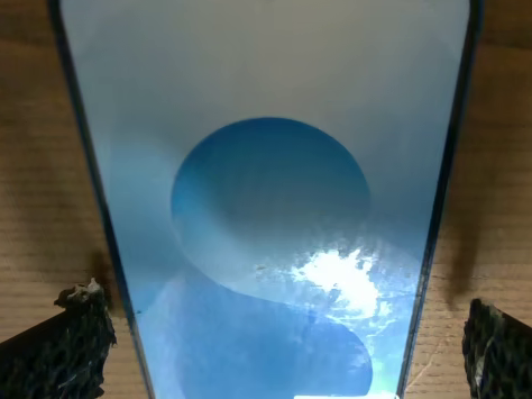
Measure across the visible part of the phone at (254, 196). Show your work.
Real span ≈ 8.4 cm
Opposite edges: (97, 196), (443, 196)
Span in pixels = 443 - 97 = 346 px
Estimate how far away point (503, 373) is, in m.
0.078
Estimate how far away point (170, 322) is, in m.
0.085
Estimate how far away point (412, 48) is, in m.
0.061
